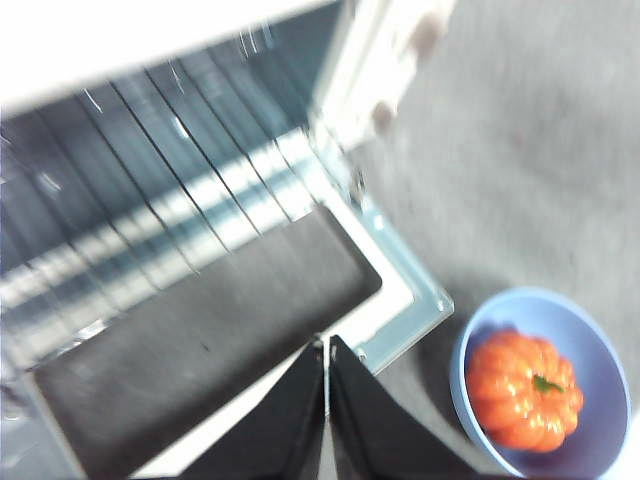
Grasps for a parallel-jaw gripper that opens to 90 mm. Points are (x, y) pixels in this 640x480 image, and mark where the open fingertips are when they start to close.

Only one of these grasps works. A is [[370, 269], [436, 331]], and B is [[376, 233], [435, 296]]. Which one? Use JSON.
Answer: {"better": "A", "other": "slips"}

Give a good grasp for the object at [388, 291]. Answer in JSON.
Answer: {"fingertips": [[360, 277], [435, 341]]}

